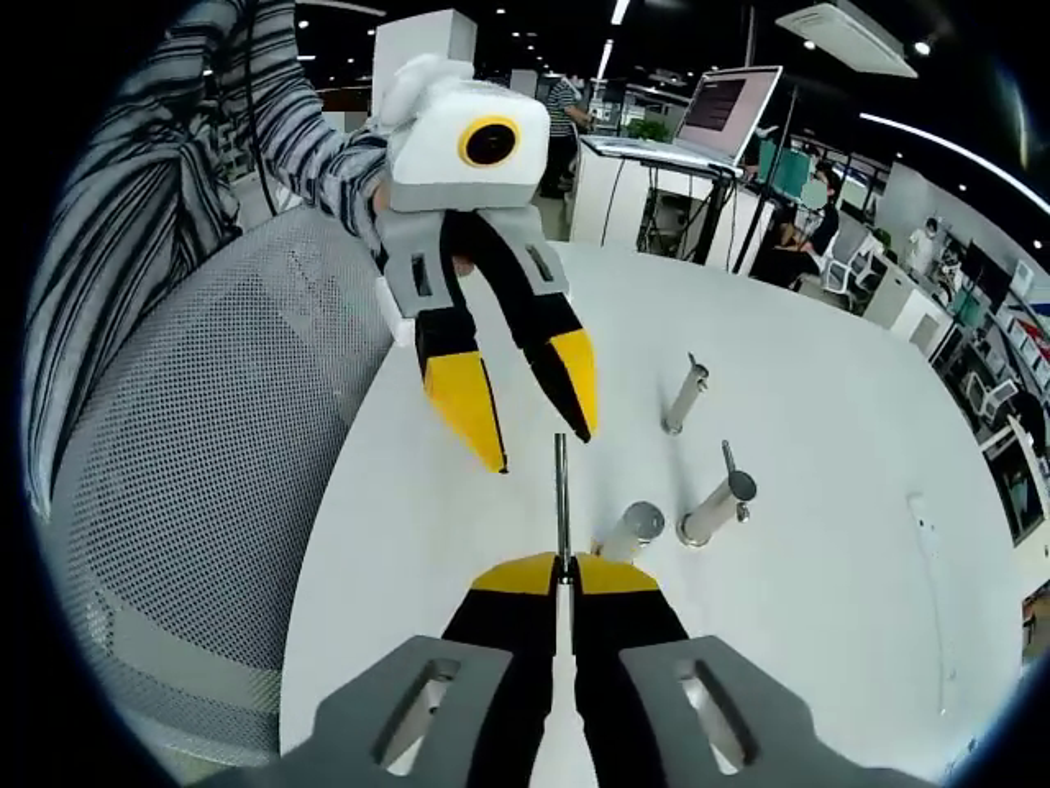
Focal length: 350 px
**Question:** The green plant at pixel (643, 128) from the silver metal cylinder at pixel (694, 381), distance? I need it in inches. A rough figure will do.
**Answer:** The actual distance between the green plant at pixel (643, 128) and the silver metal cylinder at pixel (694, 381) is close to 132 in.

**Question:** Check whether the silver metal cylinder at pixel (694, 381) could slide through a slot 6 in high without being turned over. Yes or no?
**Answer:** Yes.

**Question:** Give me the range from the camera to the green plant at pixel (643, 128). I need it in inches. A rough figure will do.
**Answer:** The estimated depth of the green plant at pixel (643, 128) from the camera is 93 in.

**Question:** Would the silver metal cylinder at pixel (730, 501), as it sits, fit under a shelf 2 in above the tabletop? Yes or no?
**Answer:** No.

